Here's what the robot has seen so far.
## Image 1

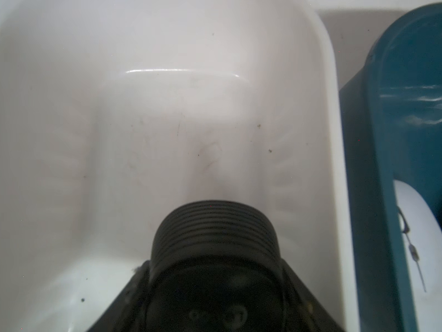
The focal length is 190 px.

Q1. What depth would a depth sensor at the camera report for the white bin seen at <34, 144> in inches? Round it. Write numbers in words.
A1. four inches

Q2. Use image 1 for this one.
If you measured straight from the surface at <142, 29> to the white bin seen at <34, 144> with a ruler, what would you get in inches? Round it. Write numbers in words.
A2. four inches

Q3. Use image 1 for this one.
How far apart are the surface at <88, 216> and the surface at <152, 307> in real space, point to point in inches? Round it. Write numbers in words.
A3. four inches

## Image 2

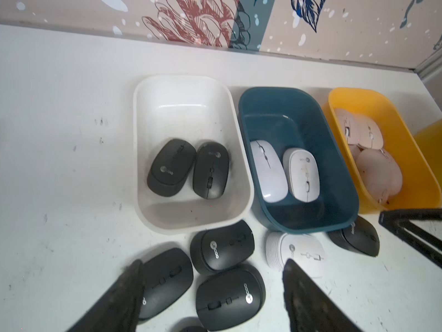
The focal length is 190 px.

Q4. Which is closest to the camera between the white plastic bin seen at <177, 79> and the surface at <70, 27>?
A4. the white plastic bin seen at <177, 79>

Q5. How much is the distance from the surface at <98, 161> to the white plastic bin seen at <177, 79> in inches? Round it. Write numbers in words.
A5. seven inches

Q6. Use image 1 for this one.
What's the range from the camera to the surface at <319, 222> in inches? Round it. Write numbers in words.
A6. three inches

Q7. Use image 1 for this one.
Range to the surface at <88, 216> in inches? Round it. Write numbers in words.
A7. five inches

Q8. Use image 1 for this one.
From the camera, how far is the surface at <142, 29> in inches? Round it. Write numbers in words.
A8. five inches

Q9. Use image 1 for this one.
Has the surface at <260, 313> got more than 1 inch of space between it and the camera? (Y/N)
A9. Y

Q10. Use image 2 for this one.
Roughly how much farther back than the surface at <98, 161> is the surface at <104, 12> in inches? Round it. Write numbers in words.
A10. four inches

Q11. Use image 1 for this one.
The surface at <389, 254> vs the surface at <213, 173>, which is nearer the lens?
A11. the surface at <389, 254>

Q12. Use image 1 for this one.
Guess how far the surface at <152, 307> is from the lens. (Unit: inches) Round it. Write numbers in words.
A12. three inches

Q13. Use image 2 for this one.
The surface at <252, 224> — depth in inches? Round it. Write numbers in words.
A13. twelve inches

